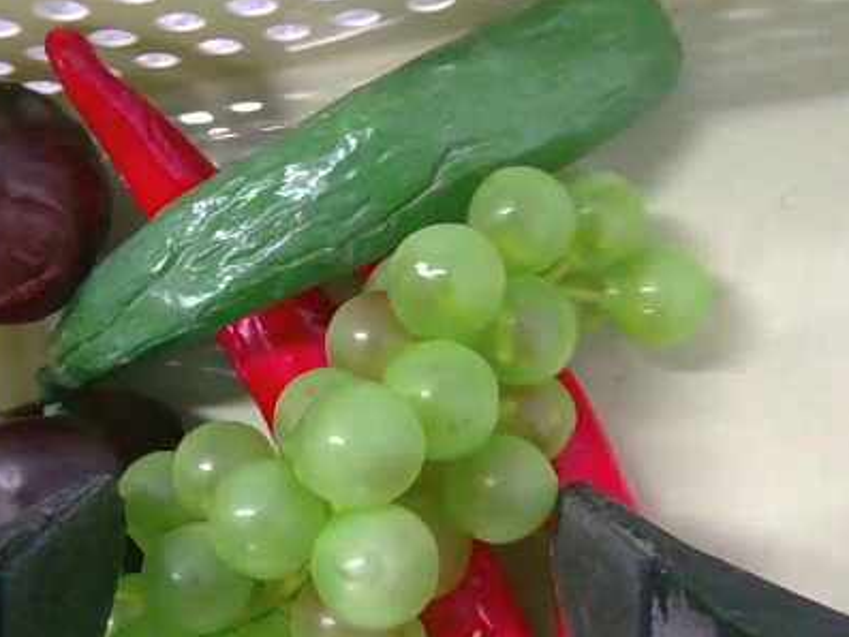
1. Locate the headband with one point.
This photo doesn't show any headband.
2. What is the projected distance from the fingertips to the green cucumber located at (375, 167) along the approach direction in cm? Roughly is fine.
5 cm
